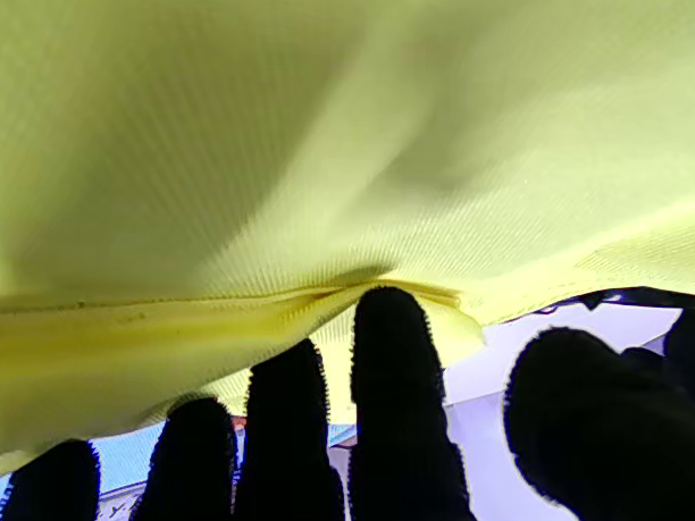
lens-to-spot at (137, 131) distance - 6.6 cm
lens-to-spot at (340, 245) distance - 10.3 cm
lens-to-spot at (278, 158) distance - 7.9 cm
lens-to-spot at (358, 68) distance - 7.1 cm
